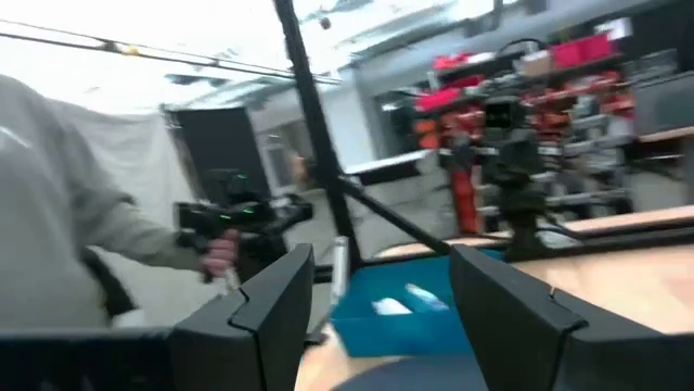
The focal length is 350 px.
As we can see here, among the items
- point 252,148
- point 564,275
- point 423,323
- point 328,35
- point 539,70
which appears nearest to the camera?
point 423,323

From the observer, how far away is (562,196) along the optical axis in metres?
2.042

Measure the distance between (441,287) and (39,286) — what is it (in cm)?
64.5

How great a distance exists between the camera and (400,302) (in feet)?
2.117

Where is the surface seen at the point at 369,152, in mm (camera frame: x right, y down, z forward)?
(315, -662, 5218)

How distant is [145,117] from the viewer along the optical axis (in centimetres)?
245.5

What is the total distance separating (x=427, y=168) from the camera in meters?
2.844

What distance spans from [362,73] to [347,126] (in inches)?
31.30

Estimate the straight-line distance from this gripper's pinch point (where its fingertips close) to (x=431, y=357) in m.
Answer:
0.422

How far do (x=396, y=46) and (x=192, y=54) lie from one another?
105.40 inches

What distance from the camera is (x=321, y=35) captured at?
455.0cm

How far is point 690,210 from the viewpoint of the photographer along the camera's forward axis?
666 mm

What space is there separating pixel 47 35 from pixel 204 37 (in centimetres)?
146.5

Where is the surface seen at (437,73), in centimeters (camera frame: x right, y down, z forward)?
(111.4, -154.0, 434.1)

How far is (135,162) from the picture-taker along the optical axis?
230.5cm

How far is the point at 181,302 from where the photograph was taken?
7.851 ft

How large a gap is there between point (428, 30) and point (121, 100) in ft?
12.454

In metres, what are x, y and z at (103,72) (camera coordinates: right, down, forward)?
(-2.442, -1.245, 3.452)

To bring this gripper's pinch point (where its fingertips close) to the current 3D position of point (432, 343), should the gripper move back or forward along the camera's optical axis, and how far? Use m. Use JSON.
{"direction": "forward", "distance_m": 0.359}

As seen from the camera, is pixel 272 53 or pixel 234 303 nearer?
pixel 234 303

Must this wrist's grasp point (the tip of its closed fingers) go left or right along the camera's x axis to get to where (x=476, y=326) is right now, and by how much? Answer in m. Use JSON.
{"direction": "right", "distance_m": 0.022}

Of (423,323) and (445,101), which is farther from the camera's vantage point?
(445,101)

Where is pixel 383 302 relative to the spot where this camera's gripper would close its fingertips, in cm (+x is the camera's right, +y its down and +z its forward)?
(5.0, 16.2, 48.9)

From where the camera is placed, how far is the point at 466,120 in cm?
237.1

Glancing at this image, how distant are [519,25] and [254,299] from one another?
5160 millimetres

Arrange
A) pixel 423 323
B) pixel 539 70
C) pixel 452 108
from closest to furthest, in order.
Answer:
pixel 423 323 < pixel 539 70 < pixel 452 108

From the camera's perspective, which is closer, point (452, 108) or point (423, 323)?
point (423, 323)
